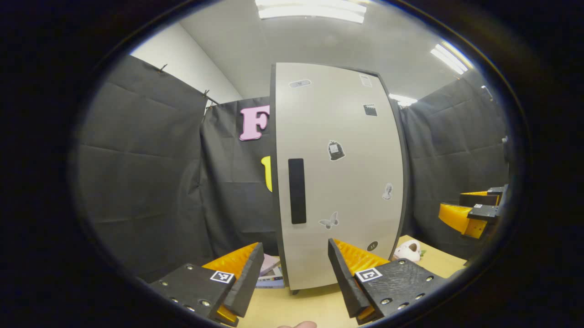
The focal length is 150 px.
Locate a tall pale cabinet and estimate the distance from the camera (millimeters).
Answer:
(337, 181), 355 millimeters

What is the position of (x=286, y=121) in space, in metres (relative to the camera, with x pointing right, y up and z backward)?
(-0.013, 0.129, -0.366)

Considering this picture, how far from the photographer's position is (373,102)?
14.94 inches

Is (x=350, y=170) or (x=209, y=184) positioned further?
(x=209, y=184)

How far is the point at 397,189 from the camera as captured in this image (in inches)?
14.10

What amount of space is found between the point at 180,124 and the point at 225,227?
3.085ft

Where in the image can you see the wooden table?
[310,310]

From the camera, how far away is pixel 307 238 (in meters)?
0.342

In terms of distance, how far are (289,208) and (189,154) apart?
0.960m

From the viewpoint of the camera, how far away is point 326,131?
1.199 feet

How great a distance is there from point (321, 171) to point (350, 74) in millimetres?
411

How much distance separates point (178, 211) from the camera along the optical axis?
27.40 inches

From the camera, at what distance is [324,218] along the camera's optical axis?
346 mm

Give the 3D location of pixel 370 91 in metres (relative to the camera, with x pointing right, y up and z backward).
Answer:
(0.270, 0.285, -0.384)

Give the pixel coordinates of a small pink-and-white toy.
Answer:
(407,251)

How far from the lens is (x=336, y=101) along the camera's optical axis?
1.235 ft

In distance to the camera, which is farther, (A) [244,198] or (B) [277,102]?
(A) [244,198]

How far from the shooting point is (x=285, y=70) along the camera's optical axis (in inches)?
15.27

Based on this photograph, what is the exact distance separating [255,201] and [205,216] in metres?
0.425

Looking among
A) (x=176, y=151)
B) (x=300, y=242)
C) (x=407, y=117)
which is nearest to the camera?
(x=300, y=242)
